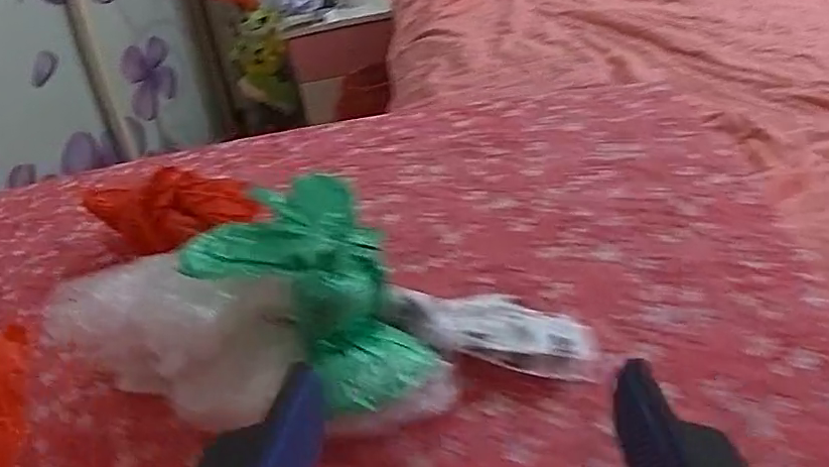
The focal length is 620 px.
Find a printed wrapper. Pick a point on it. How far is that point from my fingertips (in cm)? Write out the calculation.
Where the fingertips would meet: at (477, 397), depth ≈ 12.9 cm
Printed wrapper: at (516, 338), depth ≈ 24.7 cm
Forward = object depth - fingertip depth = 24.7 - 12.9 = 11.8 cm
Right of the fingertips ≈ 1.7 cm
Down from the fingertips ≈ 0.8 cm
Straight-line distance = √(forward² + right² + down²) = √(11.8² + 1.7² + 0.8²) = 11.9 cm
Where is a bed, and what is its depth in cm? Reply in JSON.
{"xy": [778, 91], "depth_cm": 105.4}
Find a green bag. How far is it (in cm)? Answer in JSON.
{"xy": [334, 272], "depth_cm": 22.4}
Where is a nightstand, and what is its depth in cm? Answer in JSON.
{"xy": [339, 45], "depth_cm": 201.7}
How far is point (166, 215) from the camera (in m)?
0.33
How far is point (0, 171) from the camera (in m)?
1.12
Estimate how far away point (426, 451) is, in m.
0.22
